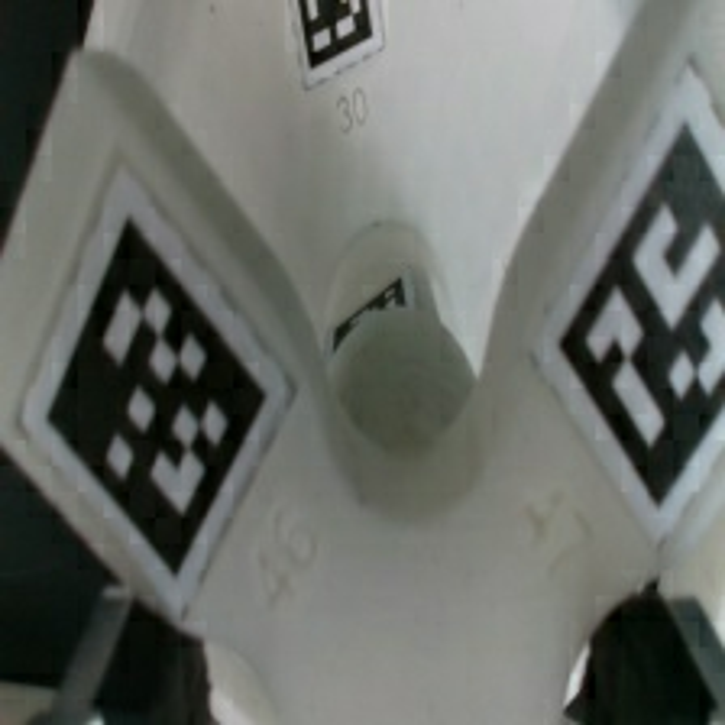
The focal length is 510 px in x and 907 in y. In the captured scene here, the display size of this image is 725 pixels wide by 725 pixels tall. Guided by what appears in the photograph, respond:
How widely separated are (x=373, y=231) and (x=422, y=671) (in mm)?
109

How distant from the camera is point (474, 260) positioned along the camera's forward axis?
0.175 meters

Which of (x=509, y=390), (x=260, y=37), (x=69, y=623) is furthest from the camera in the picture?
(x=69, y=623)

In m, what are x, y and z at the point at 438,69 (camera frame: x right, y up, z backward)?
(0.023, 0.051, -0.162)

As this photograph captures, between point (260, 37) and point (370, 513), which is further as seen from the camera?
point (260, 37)

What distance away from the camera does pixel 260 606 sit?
0.068 metres

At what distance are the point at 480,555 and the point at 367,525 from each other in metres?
0.015

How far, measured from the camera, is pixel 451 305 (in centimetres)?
17.8

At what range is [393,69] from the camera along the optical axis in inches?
6.39

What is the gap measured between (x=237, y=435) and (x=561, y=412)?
3.9 cm

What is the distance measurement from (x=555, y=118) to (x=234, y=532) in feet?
0.455

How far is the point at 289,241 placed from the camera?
0.173 metres

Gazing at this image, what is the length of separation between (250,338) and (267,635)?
0.080 ft

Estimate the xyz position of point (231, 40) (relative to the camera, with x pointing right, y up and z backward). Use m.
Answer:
(-0.042, 0.055, -0.160)

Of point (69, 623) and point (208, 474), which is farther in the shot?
point (69, 623)

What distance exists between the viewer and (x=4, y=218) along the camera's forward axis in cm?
17.2

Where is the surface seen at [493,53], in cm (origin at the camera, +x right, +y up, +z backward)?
(4.0, 5.4, -16.2)

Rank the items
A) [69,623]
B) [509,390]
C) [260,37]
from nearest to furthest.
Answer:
[509,390] → [260,37] → [69,623]

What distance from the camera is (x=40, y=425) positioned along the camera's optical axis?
61 millimetres

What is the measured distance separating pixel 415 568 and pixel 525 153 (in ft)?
0.403

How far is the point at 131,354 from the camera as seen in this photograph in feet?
0.196

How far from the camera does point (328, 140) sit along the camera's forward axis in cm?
16.6
